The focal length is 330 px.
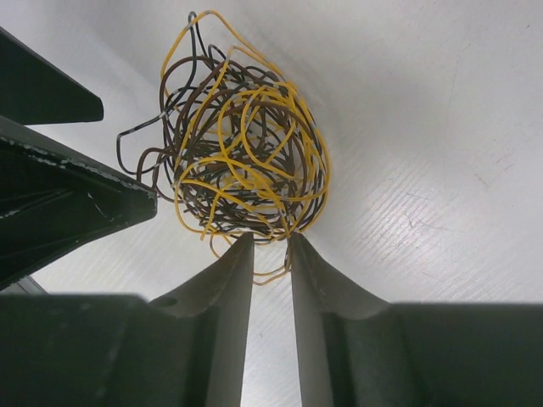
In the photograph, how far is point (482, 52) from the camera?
16.9 cm

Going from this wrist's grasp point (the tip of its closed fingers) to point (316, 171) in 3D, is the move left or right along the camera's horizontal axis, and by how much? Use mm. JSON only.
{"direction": "right", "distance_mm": 26}

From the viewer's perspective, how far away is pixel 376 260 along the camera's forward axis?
198mm

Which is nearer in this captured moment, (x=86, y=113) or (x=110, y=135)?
(x=86, y=113)

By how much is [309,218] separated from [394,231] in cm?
5.1

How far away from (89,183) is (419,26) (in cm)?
17.6

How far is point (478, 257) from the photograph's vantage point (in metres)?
0.19

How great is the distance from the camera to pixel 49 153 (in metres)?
0.09

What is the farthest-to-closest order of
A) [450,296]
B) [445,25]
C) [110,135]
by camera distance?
[110,135], [450,296], [445,25]

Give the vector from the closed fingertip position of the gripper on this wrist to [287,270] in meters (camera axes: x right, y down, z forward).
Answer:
(0.011, 0.021, 0.058)

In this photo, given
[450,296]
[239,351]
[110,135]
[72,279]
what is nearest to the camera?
[239,351]

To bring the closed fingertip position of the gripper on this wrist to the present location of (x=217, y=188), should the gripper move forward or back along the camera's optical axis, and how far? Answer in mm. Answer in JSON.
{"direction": "forward", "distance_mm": 23}

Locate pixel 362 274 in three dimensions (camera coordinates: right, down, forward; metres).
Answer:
(0.055, 0.040, 0.201)

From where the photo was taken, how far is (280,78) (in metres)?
0.19

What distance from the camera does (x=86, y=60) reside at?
214 millimetres

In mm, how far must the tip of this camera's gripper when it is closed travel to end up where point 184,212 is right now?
75

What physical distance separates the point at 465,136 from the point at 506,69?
3.7cm

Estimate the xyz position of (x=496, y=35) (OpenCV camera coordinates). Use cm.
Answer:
(11.4, -8.8, 16.7)

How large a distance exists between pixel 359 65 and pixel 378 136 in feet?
0.13

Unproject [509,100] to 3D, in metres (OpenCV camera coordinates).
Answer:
(0.123, -0.056, 0.170)

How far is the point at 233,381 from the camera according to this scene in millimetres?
89

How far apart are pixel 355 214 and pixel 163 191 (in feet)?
0.41

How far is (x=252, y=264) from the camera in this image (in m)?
0.15

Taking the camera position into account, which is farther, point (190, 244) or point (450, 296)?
point (190, 244)

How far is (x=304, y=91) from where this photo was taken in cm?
19.0

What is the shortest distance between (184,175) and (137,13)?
0.12 m

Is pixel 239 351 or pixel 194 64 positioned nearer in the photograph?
pixel 239 351
